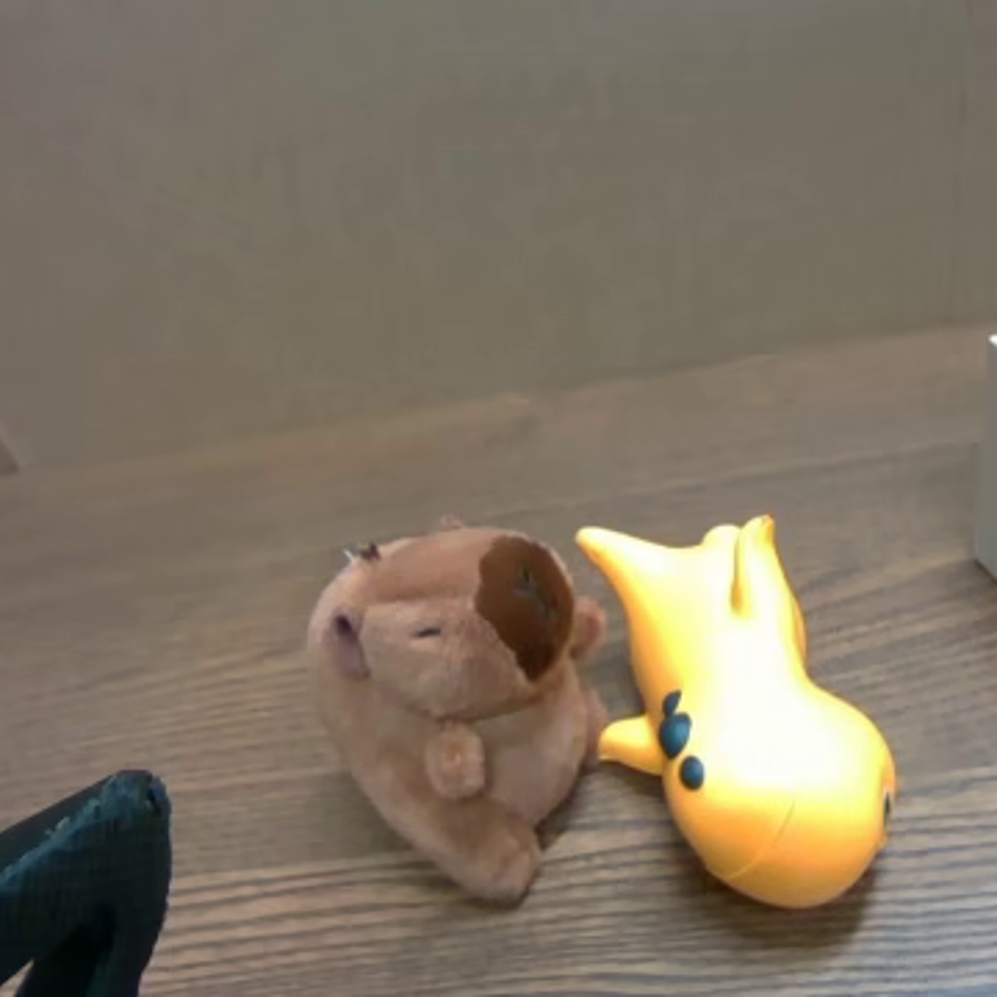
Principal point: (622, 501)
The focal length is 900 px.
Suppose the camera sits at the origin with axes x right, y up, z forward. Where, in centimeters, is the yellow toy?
[3.7, -6.5, 23.8]
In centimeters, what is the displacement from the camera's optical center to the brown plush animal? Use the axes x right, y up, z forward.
[-4.5, -3.6, 24.5]
